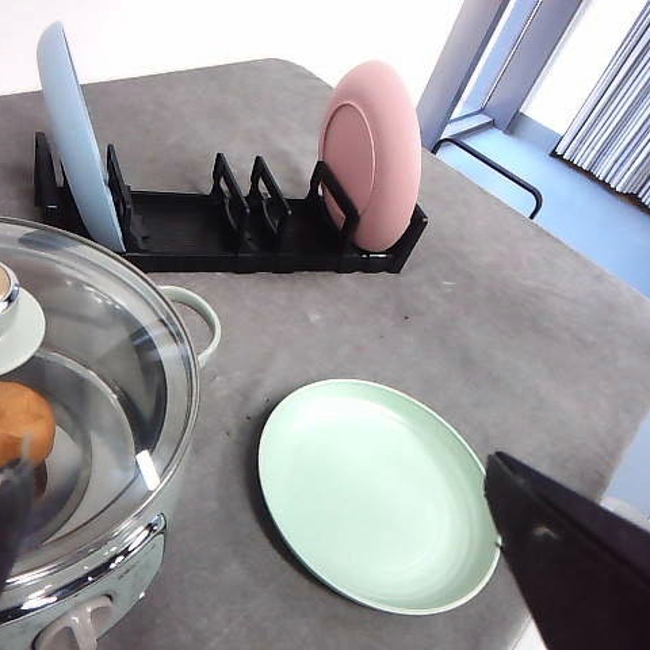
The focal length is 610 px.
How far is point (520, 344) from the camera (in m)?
0.71
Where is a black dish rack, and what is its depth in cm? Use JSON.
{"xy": [225, 229], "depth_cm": 69.1}
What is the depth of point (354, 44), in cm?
129.9
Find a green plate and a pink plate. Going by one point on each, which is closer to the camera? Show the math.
Green plate: pixel (373, 484), depth ≈ 51.1 cm
Pink plate: pixel (369, 134), depth ≈ 61.4 cm
Depths: 51.1 < 61.4
Answer: green plate
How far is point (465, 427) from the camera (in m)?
0.59
